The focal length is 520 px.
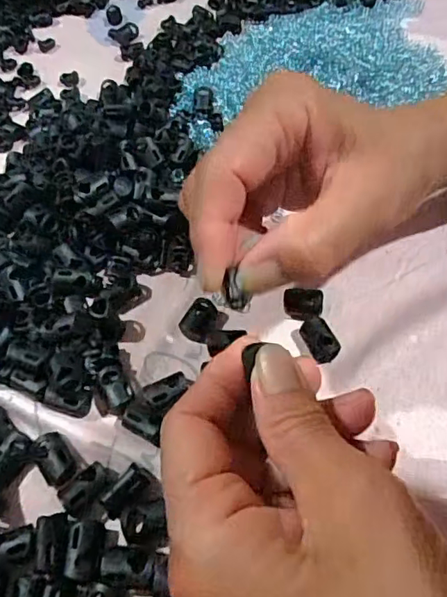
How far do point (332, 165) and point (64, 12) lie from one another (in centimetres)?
38.4

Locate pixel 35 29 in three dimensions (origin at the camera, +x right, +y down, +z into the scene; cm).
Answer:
(-16.9, -24.2, 43.6)

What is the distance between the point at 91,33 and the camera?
43.4 centimetres

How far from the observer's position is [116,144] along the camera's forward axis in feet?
0.976

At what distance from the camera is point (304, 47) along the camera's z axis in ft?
1.156

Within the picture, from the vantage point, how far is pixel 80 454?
0.780 feet

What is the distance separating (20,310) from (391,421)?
0.604 feet

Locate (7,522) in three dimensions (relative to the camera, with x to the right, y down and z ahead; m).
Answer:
(-0.088, 0.089, 0.226)

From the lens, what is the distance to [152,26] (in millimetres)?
431

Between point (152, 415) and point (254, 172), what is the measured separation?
0.385 ft

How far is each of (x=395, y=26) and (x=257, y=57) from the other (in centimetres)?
12.5

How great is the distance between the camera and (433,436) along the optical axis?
0.762ft

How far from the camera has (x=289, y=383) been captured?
0.183 metres

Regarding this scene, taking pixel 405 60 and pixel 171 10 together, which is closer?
pixel 405 60

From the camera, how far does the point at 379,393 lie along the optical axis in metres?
0.242

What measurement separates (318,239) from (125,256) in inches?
5.30

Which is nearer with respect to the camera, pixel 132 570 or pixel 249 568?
pixel 249 568

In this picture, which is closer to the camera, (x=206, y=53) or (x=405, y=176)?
(x=405, y=176)

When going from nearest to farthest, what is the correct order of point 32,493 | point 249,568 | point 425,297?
1. point 249,568
2. point 32,493
3. point 425,297

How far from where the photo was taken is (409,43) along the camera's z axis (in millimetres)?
373

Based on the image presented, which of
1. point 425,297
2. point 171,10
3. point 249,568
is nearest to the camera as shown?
point 249,568

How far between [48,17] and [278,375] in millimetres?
422

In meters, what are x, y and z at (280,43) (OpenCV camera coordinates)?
(0.043, -0.192, 0.365)
